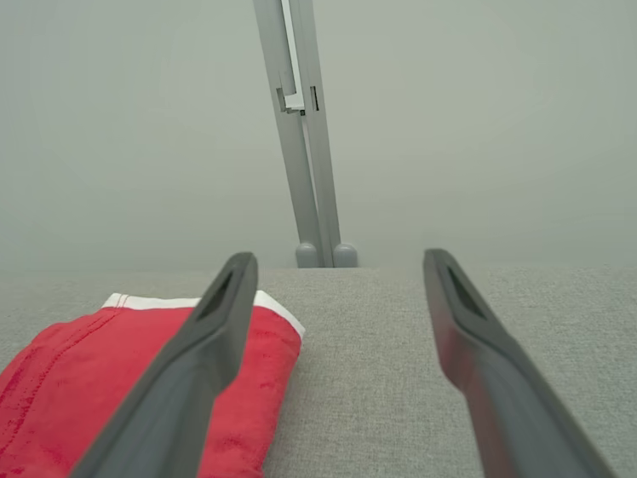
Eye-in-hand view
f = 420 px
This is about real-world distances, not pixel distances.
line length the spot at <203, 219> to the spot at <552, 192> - 56.5 cm.
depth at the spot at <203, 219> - 75.6 cm.
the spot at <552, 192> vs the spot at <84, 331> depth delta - 34.4 cm.
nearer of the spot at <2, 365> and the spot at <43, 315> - The spot at <2, 365>.
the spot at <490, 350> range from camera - 7.9 cm.
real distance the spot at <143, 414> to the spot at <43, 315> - 41.7 cm.
